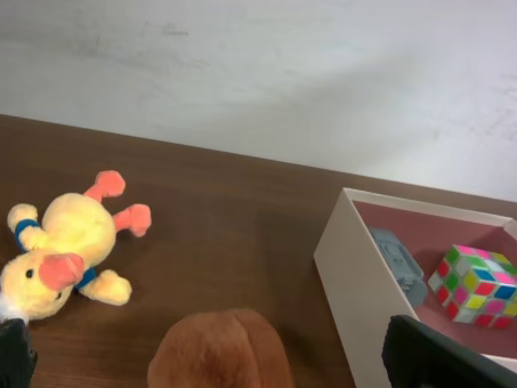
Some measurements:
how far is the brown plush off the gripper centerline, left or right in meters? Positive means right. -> 0.004
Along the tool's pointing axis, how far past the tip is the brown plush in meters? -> 0.061
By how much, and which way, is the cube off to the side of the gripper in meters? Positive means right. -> 0.255
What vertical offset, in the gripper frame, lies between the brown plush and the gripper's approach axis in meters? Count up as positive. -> -0.084
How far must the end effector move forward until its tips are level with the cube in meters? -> 0.205
